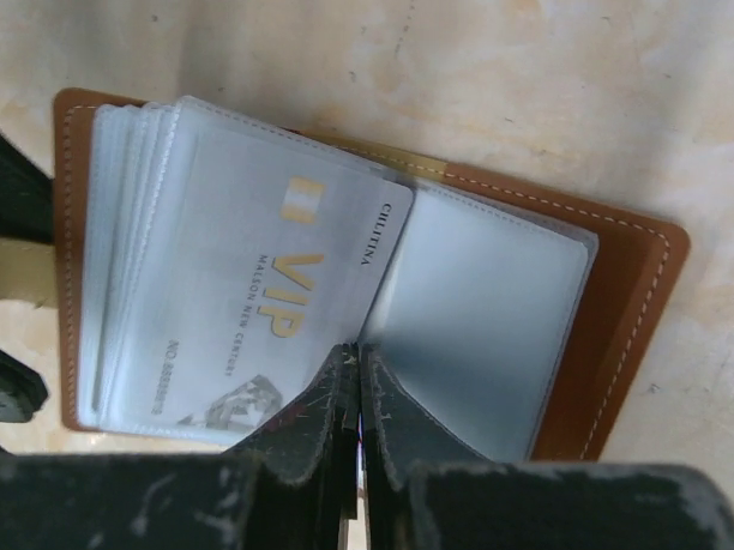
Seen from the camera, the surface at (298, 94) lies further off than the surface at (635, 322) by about 3.2 cm.
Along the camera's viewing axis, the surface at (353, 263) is 13.6 cm out.
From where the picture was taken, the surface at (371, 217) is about 13.2 cm away.
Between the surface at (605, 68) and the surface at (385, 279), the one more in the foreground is the surface at (605, 68).
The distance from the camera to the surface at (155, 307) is 13.0 cm.
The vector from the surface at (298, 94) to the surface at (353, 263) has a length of 5.5 cm.
